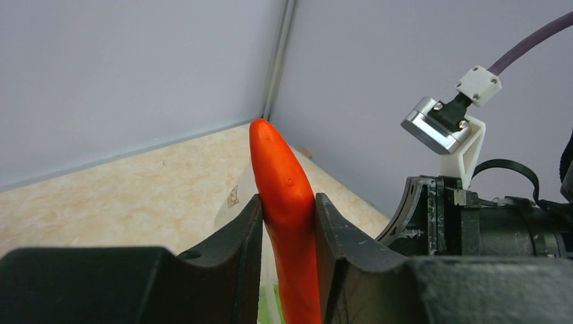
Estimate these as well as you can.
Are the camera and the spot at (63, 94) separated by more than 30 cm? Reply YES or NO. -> YES
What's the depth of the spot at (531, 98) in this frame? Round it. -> Approximately 49 cm
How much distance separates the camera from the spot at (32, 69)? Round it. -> Approximately 45 cm
